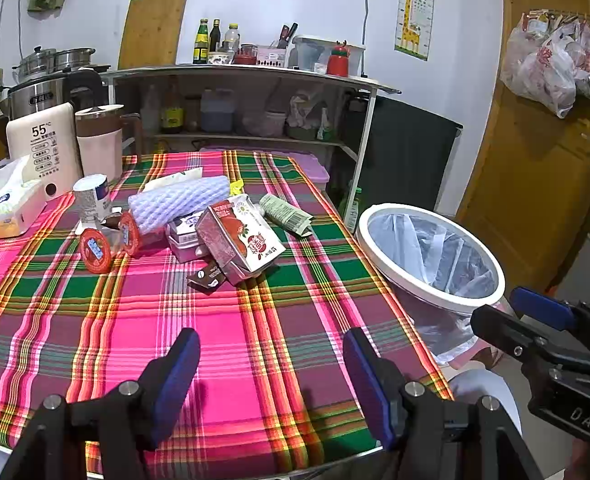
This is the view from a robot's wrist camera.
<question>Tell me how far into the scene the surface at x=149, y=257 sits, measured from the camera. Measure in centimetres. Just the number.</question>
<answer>26.8</answer>
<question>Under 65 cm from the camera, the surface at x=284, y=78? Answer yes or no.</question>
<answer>no</answer>
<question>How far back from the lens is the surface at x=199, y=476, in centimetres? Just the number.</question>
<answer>11.0</answer>
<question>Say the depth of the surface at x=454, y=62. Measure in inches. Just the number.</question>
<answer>49.8</answer>
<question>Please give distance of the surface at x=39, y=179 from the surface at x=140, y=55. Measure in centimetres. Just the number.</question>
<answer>111.0</answer>
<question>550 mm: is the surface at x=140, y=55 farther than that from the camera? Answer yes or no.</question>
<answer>yes</answer>
